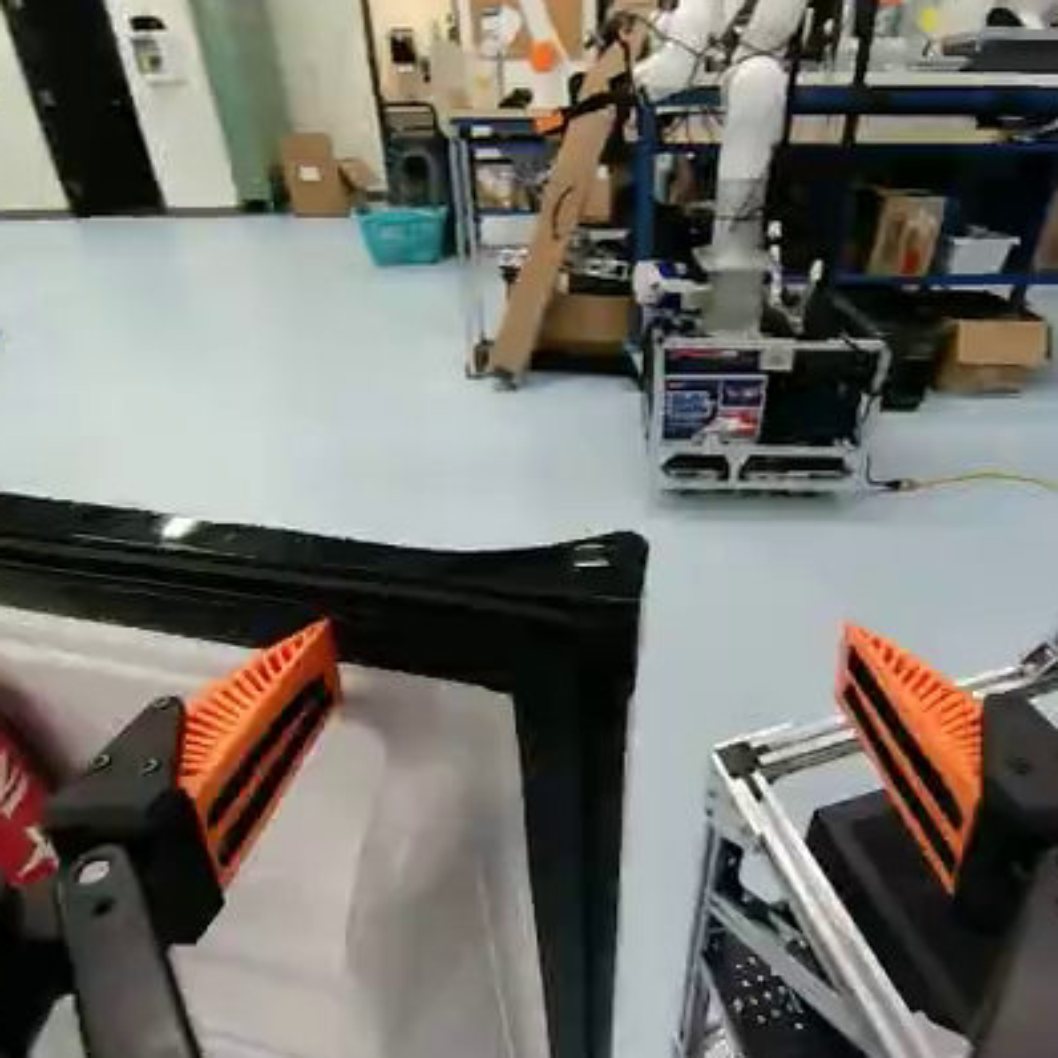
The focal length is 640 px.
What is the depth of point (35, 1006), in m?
0.105
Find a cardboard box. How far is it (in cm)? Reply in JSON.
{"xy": [992, 357], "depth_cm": 223.8}
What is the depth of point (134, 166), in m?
5.826
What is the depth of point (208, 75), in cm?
548.4
